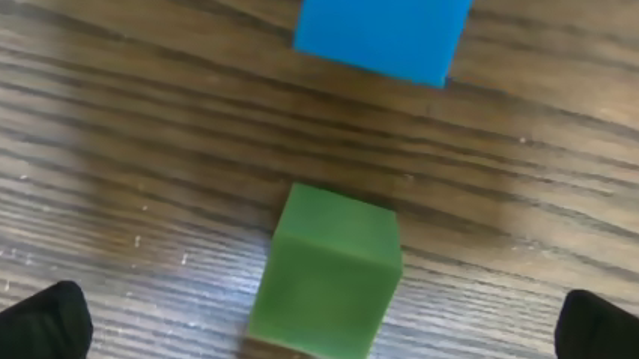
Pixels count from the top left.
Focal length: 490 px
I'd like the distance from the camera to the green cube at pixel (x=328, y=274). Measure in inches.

Estimated at 3.7 in.

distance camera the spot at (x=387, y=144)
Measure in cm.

11.3 cm or so.

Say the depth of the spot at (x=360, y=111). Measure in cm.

Looks like 11.0 cm.

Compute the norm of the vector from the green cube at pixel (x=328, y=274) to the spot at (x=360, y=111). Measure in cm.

Roughly 3.8 cm in a straight line.

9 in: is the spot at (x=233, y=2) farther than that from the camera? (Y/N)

N

